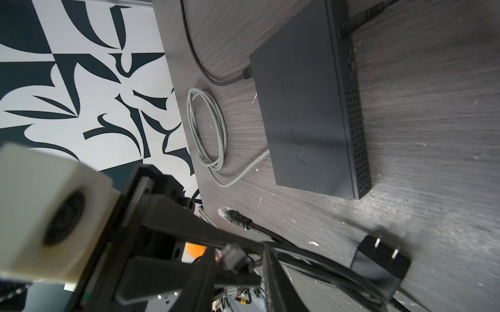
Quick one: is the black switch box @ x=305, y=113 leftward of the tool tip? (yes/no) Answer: No
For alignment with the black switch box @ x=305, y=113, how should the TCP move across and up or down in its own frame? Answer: Move the gripper 6.7 centimeters right and 4.7 centimeters up.
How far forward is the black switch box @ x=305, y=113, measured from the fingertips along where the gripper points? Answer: About 10.8 centimeters along the axis.
